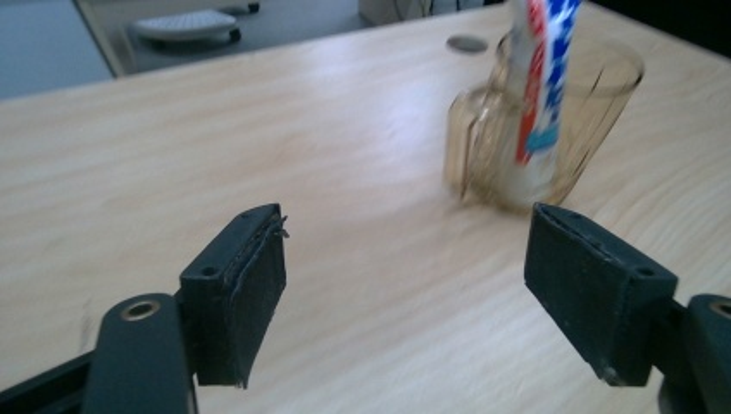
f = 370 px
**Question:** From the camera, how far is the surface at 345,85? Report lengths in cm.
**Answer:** about 37.0 cm

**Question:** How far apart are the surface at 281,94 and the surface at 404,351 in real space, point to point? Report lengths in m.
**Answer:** about 0.265 m

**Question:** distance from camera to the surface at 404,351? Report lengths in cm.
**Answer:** about 19.3 cm

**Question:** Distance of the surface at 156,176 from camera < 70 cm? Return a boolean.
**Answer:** true

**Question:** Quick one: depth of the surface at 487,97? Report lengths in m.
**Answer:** about 0.221 m

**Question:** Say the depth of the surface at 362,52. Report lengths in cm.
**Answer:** about 41.9 cm

